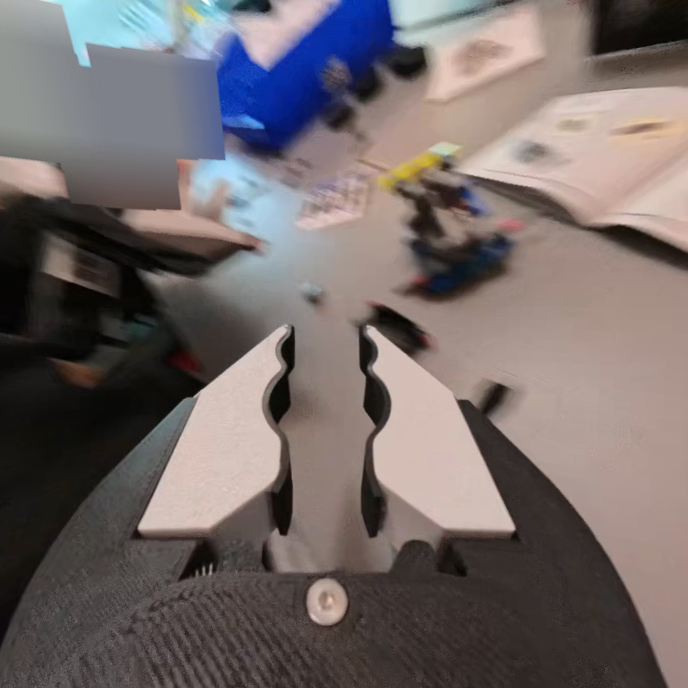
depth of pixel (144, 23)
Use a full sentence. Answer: The distance from the camera to pixel (144, 23) comes out to 3895 mm.
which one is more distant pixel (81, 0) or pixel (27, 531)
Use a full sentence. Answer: Measured from the camera, the farther of pixel (81, 0) and pixel (27, 531) is pixel (81, 0).
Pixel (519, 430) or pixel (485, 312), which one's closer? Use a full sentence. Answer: Of pixel (485, 312) and pixel (519, 430), nearest the camera position is pixel (519, 430).
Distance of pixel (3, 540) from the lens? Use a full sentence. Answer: Seen from the camera, pixel (3, 540) lies at a depth of 165 mm.
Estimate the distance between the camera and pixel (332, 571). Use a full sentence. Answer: The camera sees pixel (332, 571) at a depth of 179 mm.
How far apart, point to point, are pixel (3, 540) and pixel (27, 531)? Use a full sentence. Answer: The distance of pixel (3, 540) from pixel (27, 531) is about 10 mm.
